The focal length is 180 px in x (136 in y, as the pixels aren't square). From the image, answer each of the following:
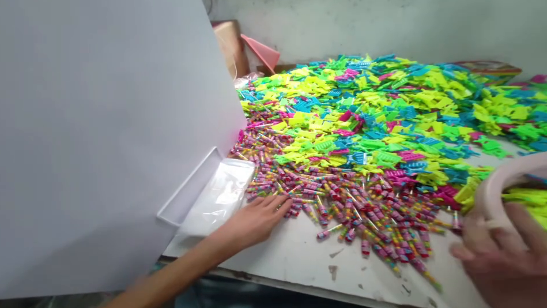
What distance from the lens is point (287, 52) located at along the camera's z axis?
1.020 metres

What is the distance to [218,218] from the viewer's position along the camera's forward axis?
0.354 m

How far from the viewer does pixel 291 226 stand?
0.373m

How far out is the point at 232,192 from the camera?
1.397ft

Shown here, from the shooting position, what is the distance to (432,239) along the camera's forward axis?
0.326 m

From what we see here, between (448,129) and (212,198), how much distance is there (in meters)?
0.759

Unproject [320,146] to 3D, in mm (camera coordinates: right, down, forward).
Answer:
(134, -28, 516)

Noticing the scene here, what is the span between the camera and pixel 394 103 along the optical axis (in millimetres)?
643

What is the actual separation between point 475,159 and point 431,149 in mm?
147

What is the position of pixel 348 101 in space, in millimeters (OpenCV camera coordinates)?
(283, -260, 684)

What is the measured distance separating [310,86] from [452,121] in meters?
0.535

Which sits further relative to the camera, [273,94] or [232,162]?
[273,94]

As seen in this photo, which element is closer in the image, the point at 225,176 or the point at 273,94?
the point at 225,176

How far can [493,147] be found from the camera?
52.6 cm

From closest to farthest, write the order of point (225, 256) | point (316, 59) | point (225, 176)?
1. point (225, 256)
2. point (225, 176)
3. point (316, 59)

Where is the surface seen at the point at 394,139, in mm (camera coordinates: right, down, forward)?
(364, -56, 538)

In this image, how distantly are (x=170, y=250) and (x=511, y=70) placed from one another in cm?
147.8

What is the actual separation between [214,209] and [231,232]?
0.115m

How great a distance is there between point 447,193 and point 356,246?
0.883ft

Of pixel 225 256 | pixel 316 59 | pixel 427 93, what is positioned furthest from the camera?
pixel 316 59

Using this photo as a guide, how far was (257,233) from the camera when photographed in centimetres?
30.3

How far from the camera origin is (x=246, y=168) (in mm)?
482
